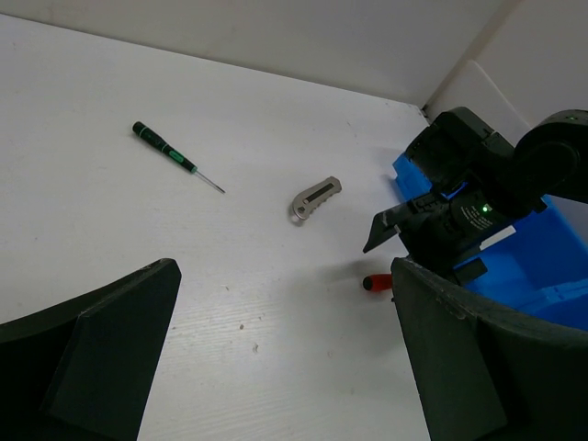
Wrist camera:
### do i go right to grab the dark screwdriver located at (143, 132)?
no

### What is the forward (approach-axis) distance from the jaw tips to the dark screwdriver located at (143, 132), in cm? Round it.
31

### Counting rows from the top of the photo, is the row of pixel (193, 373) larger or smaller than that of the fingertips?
larger

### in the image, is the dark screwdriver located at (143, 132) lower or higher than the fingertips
higher

